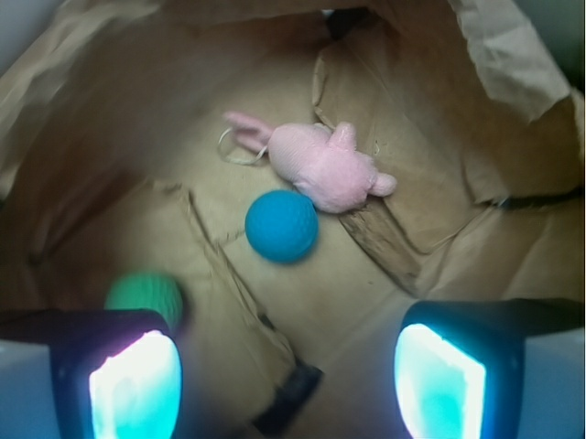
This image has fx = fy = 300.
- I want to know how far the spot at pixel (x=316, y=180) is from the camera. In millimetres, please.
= 165
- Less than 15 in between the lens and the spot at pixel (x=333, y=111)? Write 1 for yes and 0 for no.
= 1
